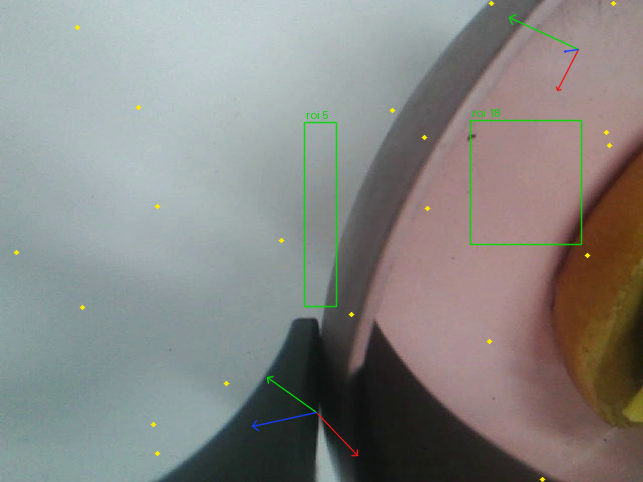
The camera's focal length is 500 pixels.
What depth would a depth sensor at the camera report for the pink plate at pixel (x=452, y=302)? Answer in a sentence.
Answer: The depth is 130 mm.
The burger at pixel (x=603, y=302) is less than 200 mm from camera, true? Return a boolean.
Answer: true
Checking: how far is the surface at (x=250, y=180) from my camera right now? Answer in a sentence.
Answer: The camera is 198 mm from the surface at (x=250, y=180).
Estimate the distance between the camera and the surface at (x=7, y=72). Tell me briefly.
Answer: 156 mm.
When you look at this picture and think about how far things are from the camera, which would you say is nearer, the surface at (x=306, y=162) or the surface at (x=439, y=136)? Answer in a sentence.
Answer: The surface at (x=439, y=136) sits closer.
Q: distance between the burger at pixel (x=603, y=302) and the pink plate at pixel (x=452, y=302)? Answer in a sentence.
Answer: They're about 40 mm apart.
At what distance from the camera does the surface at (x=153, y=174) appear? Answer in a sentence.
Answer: I'd estimate 185 mm.
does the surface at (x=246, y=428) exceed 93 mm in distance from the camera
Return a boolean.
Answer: false
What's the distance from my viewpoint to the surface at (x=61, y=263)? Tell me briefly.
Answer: Estimated at 180 mm.
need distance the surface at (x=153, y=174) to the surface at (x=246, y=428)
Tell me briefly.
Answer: Around 133 mm.
